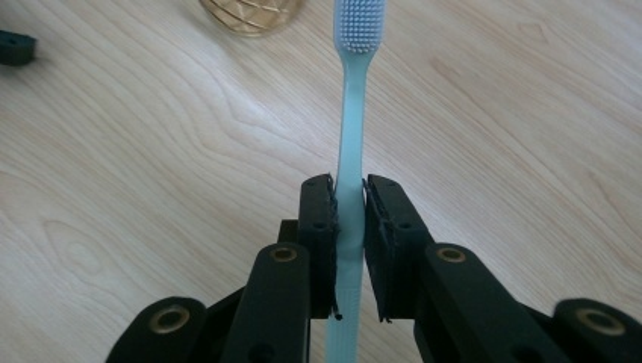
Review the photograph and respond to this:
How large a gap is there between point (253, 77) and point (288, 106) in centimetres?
2.9

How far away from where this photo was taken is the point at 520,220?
191mm

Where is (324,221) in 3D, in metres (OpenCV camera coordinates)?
(0.001, 0.010, 0.081)

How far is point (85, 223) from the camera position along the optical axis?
0.192 m

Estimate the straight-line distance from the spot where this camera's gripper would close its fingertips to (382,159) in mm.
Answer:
90

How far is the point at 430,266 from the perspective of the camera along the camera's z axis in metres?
0.068

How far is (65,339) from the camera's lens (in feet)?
0.598

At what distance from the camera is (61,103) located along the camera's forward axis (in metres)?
0.203

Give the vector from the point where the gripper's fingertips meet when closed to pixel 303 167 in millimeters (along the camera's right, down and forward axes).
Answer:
(-19, -15, 83)

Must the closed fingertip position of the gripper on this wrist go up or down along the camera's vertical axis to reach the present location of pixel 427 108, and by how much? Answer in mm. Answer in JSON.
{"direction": "up", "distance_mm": 51}

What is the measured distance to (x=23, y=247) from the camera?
0.623 ft

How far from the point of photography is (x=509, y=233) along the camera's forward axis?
190mm

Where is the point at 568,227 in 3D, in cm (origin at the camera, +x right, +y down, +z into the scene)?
(14.4, 2.7, 19.0)

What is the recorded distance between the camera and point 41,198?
0.637ft

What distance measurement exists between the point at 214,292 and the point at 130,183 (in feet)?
0.268

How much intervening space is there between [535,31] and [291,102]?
161 mm

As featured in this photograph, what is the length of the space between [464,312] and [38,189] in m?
0.239

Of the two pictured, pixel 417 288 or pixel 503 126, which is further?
pixel 503 126

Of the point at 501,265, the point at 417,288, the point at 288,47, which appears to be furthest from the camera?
the point at 288,47

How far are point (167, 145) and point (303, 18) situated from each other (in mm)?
117

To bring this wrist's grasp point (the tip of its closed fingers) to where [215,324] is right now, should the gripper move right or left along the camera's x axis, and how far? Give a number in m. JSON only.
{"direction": "left", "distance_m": 0.029}

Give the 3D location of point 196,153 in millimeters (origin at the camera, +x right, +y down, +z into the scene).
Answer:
(-75, -17, 198)

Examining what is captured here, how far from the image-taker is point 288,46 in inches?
8.16

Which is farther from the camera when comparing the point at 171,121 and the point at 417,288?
the point at 171,121

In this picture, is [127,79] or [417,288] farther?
[127,79]

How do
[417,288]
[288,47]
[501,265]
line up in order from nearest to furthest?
[417,288], [501,265], [288,47]

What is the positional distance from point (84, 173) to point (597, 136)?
1.016 feet
